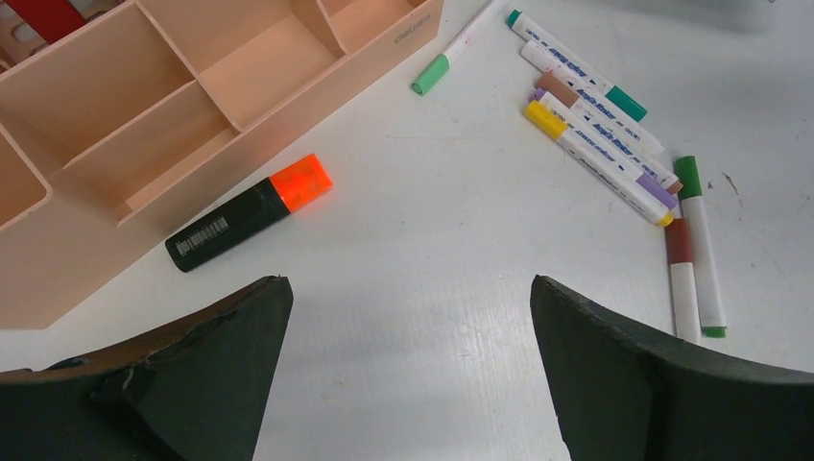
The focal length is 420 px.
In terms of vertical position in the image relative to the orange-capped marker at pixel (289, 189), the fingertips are further down.
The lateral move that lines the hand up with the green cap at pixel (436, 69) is 1.6 cm right.
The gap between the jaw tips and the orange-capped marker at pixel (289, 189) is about 13.9 cm.
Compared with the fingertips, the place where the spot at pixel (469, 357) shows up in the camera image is lower.
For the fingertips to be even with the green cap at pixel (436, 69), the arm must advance 19.2 cm.
